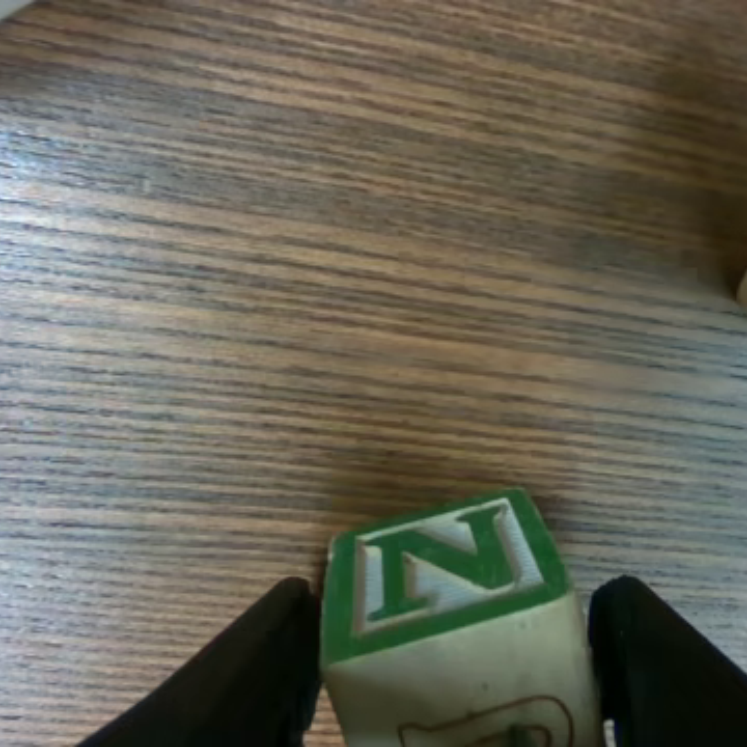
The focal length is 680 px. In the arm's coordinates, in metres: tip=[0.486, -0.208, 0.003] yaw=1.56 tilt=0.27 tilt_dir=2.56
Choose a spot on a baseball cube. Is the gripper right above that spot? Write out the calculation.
Baseball cube: at (453, 621)
Where the gripper would land: (461, 613)
Gap right in the image ≈ -0.004 m
Gap up in the image ≈ 0.011 m
Image right, in the arm's axes = (cos(yaw), sin(yaw)) = (cos(1.56), sin(1.56)) = (0.011, 1.000)
Image up, in the arm's axes = (-sin(yaw), cos(yaw)) = (-1.000, 0.011)
Move = gap right · image right + gap up · image up = -0.004 · (0.011, 1.000) + 0.011 · (-1.000, 0.011) = (-0.011, -0.004) m
Target = tip + move = (0.486, -0.208) + (-0.011, -0.004) = (0.475, -0.212) m
Distance to move = √((-0.011)² + (-0.004)²) = 0.012 m
Lined up (within 0.02 m)? 0.012 < 0.02, so yes
